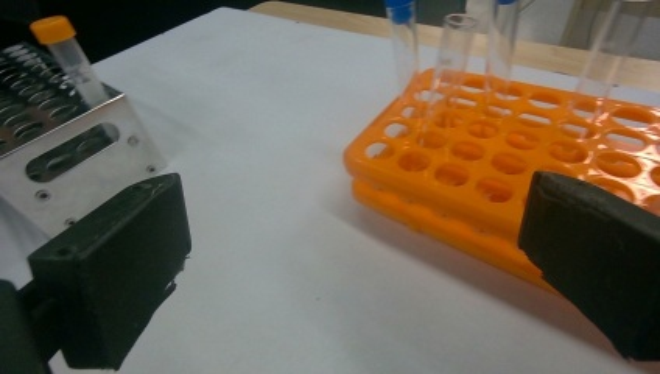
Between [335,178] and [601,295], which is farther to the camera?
[335,178]

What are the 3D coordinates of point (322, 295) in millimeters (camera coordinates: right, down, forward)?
(-3, 62, 194)

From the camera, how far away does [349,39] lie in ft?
1.436

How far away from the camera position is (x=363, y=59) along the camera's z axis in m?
0.390

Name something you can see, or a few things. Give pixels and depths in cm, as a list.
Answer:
- orange rack [498,164]: 18.6 cm

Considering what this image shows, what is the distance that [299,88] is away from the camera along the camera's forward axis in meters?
0.367

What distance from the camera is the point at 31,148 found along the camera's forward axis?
0.727 ft

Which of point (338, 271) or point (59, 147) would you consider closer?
point (338, 271)

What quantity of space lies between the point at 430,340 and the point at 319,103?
24.1cm

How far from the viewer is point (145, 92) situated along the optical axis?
16.08 inches

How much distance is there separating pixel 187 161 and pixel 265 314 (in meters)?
0.173

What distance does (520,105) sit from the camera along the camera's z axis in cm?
21.3

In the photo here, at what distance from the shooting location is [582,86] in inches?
7.39

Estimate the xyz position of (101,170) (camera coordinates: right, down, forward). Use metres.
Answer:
(-0.176, -0.014, 0.260)

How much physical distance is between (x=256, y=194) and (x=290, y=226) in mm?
46

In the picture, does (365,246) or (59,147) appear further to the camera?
(59,147)

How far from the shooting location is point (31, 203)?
233 mm

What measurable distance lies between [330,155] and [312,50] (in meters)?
0.209
